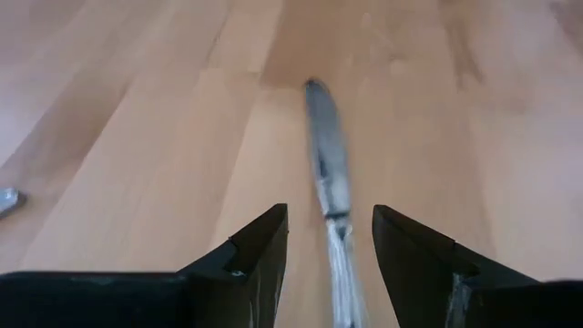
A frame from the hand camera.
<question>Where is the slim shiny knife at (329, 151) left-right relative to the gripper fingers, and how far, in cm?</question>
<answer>Right by 1.1 cm</answer>
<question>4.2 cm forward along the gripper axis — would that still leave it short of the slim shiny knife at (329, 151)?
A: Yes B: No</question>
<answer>A</answer>
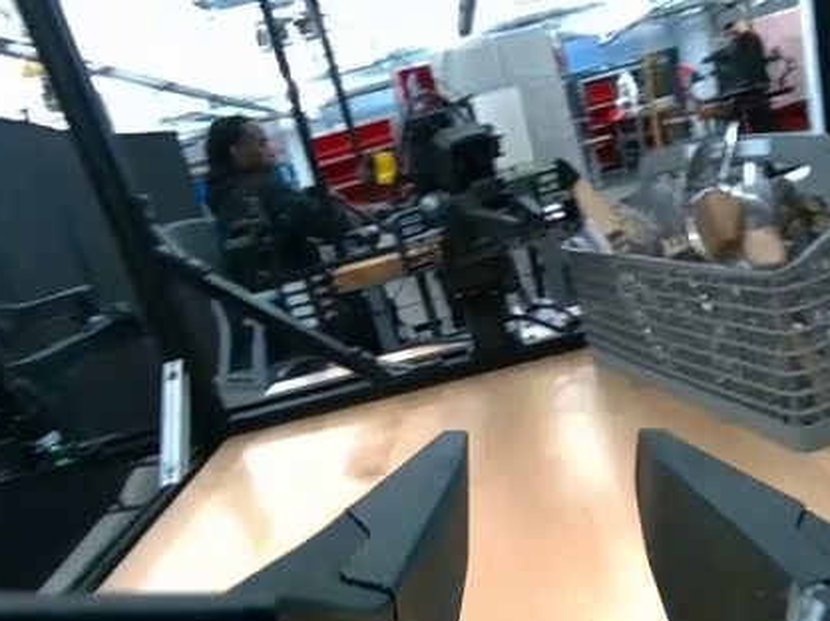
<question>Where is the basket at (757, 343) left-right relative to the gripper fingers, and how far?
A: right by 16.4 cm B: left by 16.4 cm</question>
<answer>A</answer>
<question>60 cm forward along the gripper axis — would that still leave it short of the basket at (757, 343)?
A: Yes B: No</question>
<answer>B</answer>
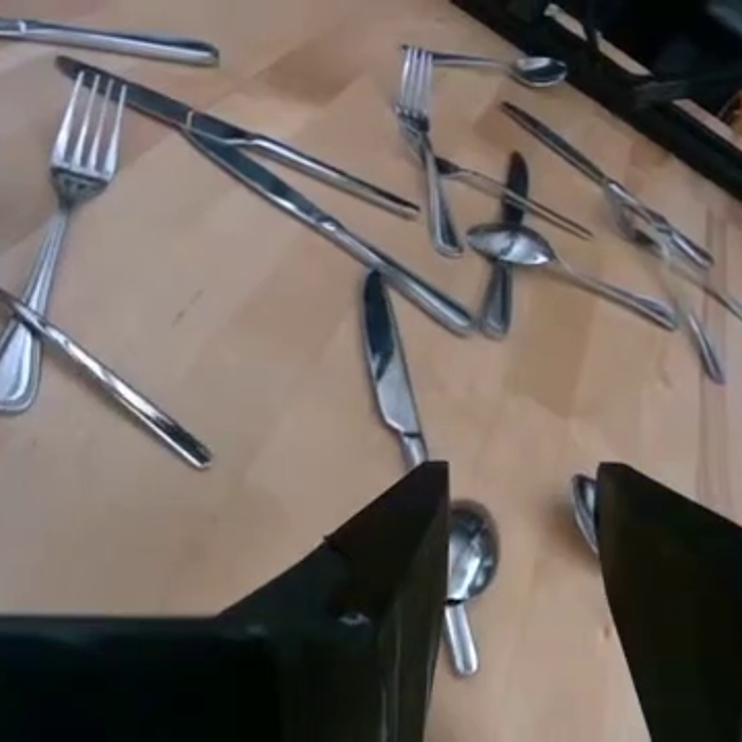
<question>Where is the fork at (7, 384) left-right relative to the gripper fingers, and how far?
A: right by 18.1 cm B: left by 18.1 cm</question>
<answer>B</answer>
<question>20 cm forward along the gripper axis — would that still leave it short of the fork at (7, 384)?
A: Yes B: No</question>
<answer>B</answer>
